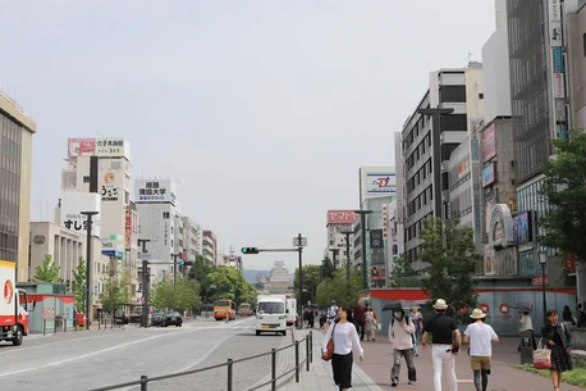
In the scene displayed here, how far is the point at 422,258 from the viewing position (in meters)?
39.0

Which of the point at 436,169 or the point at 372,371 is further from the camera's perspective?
the point at 436,169

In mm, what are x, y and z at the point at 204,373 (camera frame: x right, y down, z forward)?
(-1260, 2520, 11267)

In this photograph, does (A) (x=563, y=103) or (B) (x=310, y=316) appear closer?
(A) (x=563, y=103)

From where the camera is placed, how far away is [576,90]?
46.6 meters

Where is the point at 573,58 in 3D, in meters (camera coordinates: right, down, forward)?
(16.20, -7.89, 46.93)

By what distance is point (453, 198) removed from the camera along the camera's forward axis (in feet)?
253

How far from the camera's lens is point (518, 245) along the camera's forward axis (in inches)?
2215

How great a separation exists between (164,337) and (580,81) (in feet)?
90.7

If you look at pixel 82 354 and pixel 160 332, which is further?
pixel 160 332

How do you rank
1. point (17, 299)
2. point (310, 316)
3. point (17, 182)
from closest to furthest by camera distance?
point (17, 299) < point (310, 316) < point (17, 182)

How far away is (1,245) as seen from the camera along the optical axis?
7134cm

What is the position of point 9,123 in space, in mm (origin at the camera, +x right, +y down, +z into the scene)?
(-26564, -6720, 74335)

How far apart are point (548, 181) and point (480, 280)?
41.7ft

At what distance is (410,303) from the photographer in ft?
158

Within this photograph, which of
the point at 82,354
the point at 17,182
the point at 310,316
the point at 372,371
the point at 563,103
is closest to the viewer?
the point at 372,371

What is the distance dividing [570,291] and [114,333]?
2833 cm

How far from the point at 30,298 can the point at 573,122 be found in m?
34.9

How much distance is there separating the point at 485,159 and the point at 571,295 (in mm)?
20520

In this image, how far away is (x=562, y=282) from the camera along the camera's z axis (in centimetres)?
4959

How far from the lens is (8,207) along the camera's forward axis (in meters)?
73.8

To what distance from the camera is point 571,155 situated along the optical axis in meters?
31.9

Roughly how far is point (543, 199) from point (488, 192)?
13300mm
